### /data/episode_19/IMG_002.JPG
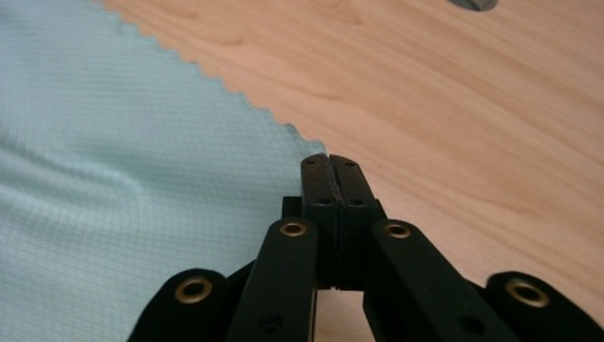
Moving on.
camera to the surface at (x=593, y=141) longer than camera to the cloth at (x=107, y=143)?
Yes

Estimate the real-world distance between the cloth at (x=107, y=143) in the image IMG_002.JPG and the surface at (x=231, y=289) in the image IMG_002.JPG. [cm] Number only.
9.2

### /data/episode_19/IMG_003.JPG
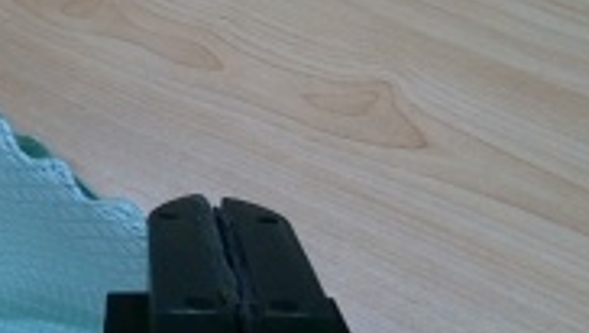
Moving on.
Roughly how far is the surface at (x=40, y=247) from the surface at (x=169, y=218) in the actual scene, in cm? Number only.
2.7

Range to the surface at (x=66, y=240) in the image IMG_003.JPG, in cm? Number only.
10.7

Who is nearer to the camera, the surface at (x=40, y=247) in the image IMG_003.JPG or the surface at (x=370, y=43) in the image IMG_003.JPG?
surface at (x=40, y=247) in the image IMG_003.JPG

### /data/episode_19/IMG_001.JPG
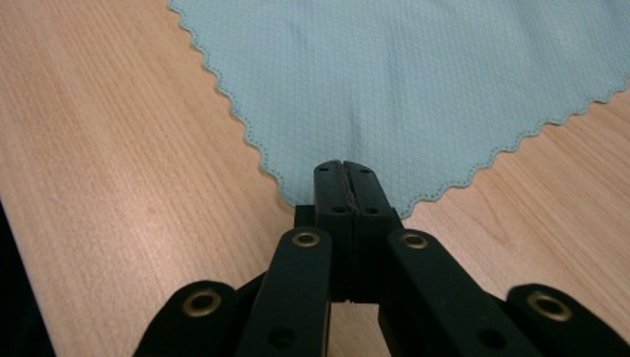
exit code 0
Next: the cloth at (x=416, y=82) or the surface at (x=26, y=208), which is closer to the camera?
surface at (x=26, y=208)

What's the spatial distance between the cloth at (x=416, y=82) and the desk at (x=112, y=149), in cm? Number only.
12.4

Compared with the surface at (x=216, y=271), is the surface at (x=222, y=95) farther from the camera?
Yes

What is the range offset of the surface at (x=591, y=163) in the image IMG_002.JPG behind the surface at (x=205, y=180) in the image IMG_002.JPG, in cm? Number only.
6.1

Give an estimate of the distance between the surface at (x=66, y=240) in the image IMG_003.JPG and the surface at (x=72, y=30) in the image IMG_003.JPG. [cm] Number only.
14.8

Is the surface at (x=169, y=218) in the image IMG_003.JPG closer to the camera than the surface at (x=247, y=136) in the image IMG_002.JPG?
Yes

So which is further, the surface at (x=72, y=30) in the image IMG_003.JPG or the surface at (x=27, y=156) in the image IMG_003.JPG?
surface at (x=72, y=30) in the image IMG_003.JPG

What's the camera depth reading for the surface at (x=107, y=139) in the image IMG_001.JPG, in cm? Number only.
11.9

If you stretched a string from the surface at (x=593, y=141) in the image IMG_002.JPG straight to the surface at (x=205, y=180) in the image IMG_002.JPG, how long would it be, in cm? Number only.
21.4

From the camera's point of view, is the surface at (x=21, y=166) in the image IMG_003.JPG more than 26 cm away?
No

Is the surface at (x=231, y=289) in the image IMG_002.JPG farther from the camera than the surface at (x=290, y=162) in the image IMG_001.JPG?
No

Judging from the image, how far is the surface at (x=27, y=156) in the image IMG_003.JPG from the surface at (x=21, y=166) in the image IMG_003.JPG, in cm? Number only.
0.2

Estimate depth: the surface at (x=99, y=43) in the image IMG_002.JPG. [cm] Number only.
16.1

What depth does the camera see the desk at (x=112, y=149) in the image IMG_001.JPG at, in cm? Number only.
11.8

